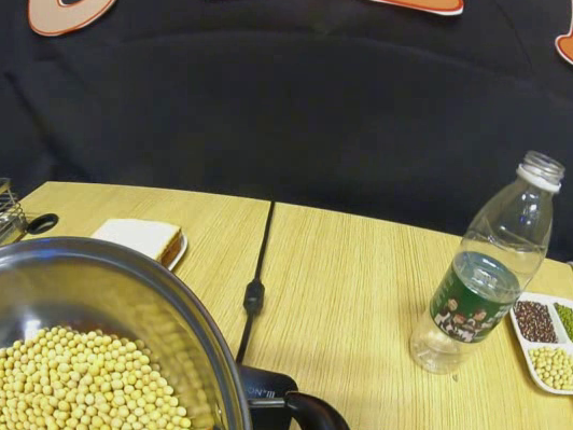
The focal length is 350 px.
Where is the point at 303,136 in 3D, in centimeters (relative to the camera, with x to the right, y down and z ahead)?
(2.1, -11.4, 42.8)

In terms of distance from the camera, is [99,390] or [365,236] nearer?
[99,390]

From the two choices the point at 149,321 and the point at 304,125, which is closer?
the point at 149,321

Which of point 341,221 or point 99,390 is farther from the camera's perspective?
point 341,221

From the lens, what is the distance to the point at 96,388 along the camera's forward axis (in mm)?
151

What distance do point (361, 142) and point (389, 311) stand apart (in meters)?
0.237

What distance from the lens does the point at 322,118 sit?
409 mm

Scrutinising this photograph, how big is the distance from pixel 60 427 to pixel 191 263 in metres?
0.215

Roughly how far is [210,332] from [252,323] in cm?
13.9

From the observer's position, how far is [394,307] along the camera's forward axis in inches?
11.25

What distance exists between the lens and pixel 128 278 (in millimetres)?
154

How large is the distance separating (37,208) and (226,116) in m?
0.311

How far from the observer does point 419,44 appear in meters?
0.328

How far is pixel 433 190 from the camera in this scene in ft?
1.381

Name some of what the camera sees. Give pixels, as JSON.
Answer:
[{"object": "induction cooktop", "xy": [263, 392]}, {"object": "water bottle", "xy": [490, 268]}, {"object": "black cable", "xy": [257, 259]}]

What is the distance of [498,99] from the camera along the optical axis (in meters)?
0.341

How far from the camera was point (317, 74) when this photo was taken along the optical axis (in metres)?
0.380

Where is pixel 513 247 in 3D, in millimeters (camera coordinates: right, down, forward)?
(108, 11, 139)
